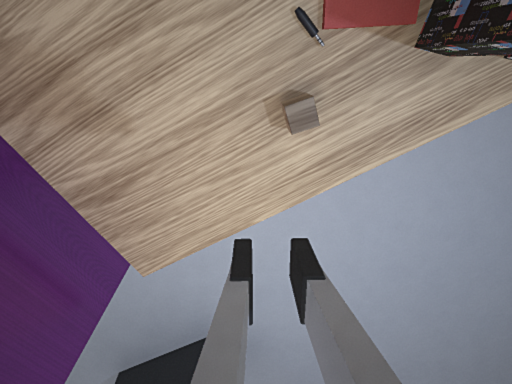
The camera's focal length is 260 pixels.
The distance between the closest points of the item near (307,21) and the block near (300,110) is 4.7cm.
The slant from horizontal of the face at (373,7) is 0 degrees.
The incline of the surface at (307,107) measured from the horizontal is 0 degrees.
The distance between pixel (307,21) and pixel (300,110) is 8.5cm.
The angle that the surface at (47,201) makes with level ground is 90 degrees.
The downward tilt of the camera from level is 63 degrees.
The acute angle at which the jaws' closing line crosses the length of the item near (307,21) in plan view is 46 degrees.
